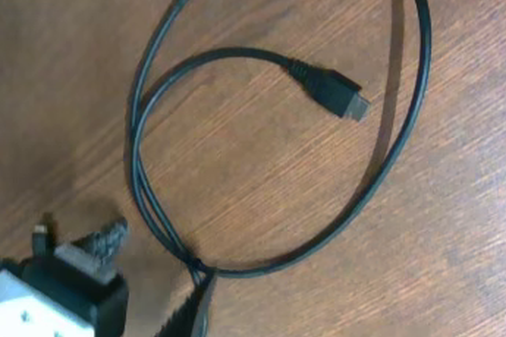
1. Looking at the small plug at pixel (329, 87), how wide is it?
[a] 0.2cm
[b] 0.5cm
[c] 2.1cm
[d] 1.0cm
[c] 2.1cm
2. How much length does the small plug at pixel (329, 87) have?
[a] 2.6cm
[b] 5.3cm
[b] 5.3cm
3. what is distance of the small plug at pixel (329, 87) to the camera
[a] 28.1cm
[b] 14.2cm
[a] 28.1cm
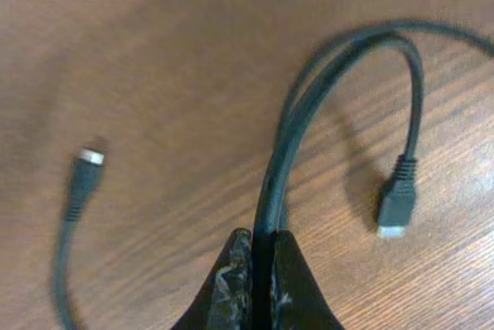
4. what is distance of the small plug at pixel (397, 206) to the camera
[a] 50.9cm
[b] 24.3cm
[b] 24.3cm
